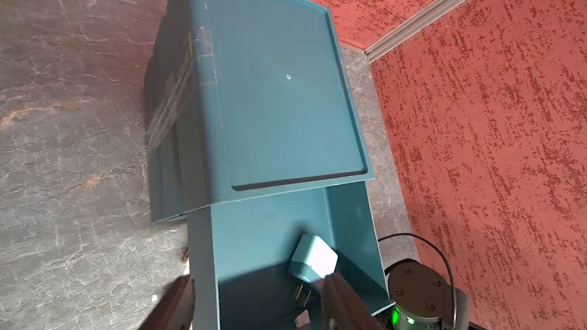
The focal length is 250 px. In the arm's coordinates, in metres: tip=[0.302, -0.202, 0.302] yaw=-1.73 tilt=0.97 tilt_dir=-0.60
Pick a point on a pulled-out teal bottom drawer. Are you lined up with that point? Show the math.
Pulled-out teal bottom drawer: pixel (245, 235)
Going straight down, the gripper lands at: (139, 261)
Gap right in the image ≈ 0.070 m
Gap up in the image ≈ 0.025 m
Image right, in the arm's axes = (cos(yaw), sin(yaw)) = (cos(-1.73), sin(-1.73)) = (-0.159, -0.987)
Image up, in the arm's axes = (-sin(yaw), cos(yaw)) = (0.987, -0.159)
Move = gap right · image right + gap up · image up = 0.070 · (-0.159, -0.987) + 0.025 · (0.987, -0.159) = (0.014, -0.073) m
Target = tip + move = (0.302, -0.202) + (0.014, -0.073) = (0.316, -0.275) m
Distance to move = √(0.014² + (-0.073)²) = 0.074 m
Lined up (within 0.02 m)? 0.074 ≥ 0.02, so no
